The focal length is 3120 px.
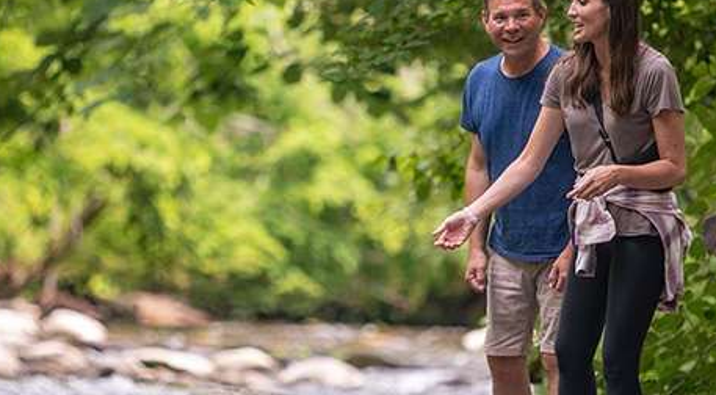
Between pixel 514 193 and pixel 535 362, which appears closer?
pixel 514 193

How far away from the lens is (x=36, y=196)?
5783 cm

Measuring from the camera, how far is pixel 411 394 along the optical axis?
33392 mm

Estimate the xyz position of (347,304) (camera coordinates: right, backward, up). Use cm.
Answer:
(-25, -7242, -249)

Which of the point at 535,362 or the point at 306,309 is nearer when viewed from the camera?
the point at 535,362

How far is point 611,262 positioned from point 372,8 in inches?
291

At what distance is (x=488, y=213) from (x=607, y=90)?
87cm

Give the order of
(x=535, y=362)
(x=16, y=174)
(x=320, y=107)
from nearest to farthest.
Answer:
(x=535, y=362) → (x=16, y=174) → (x=320, y=107)

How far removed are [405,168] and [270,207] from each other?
51.2 metres

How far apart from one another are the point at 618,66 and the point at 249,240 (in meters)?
54.4

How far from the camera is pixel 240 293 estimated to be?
231ft

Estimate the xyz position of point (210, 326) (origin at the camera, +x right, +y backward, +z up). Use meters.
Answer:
(-2.93, -61.93, -2.57)

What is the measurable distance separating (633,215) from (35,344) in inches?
1257

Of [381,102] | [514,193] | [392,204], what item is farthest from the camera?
[392,204]

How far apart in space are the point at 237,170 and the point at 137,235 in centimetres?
614

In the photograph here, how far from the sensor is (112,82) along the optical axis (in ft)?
62.4

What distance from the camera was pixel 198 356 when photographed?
38000mm

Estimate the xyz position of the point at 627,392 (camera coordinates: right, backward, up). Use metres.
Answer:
(0.84, -9.72, -0.61)

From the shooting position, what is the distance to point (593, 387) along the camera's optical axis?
1005 centimetres

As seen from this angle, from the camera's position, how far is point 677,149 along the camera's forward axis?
9.49 metres

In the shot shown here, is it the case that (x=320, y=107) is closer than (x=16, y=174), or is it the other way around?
(x=16, y=174)

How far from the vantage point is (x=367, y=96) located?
1835 cm

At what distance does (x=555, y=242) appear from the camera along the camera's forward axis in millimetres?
11059
